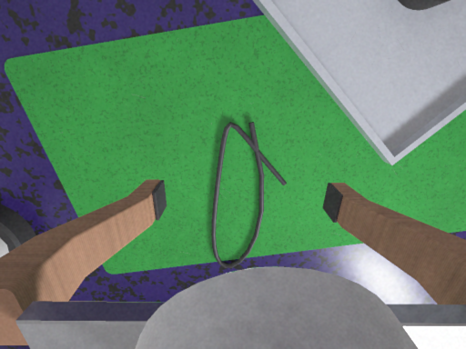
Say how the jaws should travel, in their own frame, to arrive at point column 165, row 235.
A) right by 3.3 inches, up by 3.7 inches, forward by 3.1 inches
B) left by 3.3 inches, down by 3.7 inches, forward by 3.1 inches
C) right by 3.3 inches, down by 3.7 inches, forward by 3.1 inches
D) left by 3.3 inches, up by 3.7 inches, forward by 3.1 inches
B

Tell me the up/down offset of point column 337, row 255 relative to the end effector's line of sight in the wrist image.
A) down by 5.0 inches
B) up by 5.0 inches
A

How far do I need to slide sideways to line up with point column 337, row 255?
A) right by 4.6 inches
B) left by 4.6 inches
A

